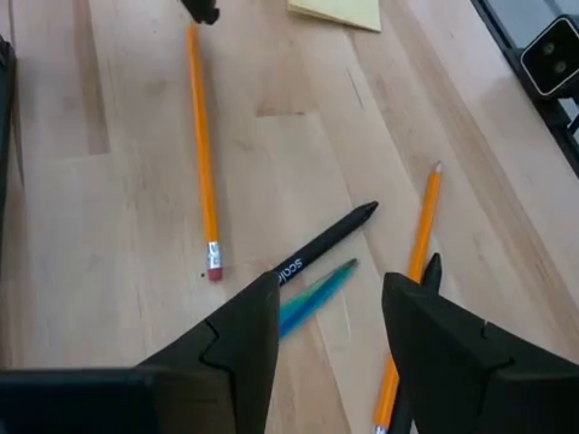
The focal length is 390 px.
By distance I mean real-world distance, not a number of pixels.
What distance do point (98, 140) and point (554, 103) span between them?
1.105 feet

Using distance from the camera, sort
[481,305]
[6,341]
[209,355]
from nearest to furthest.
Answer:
1. [209,355]
2. [6,341]
3. [481,305]

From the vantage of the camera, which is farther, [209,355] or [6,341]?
[6,341]

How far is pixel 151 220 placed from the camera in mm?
209

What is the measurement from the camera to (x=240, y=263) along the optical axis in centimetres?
20.9

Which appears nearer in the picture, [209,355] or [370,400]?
[209,355]

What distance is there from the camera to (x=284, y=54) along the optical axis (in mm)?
277

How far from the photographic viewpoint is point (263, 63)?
27.0 cm

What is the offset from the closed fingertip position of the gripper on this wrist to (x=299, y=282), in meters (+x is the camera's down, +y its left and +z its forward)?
(0.015, 0.007, 0.102)

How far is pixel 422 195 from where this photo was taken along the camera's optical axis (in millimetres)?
252

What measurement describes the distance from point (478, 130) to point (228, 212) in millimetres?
197

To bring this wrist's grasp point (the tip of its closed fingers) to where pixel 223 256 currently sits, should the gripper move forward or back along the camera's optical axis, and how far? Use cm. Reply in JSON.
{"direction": "forward", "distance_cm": 10.0}

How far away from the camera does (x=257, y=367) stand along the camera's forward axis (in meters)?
0.074

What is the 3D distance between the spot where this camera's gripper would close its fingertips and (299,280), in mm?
104

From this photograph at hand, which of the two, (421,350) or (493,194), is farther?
(493,194)

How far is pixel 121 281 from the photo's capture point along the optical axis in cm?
19.3

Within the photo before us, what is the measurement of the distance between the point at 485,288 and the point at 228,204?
0.532 ft

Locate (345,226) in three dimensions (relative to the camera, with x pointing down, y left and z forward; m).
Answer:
(0.005, -0.032, 0.225)

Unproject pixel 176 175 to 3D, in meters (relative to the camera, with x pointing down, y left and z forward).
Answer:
(-0.024, 0.064, 0.223)

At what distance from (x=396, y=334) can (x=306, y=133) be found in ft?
0.593

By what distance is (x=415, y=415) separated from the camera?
0.084 meters

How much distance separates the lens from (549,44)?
289 mm

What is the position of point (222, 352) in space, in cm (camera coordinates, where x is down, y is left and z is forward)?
(2.2, 1.1, 6.2)

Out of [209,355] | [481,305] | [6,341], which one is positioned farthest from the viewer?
[481,305]

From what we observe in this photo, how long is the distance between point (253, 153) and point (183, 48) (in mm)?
91

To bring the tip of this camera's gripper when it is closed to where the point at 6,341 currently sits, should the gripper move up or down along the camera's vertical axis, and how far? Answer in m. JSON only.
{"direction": "down", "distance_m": 0.035}

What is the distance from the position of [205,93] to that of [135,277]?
124mm
